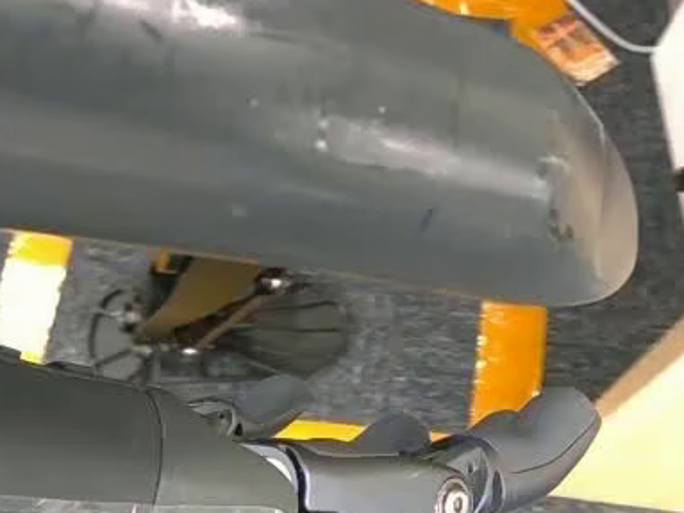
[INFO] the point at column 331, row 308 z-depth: 718 mm
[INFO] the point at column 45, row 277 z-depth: 751 mm
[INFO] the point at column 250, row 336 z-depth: 704 mm
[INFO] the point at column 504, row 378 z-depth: 704 mm
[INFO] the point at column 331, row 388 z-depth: 713 mm
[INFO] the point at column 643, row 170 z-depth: 765 mm
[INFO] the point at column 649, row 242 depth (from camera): 737 mm
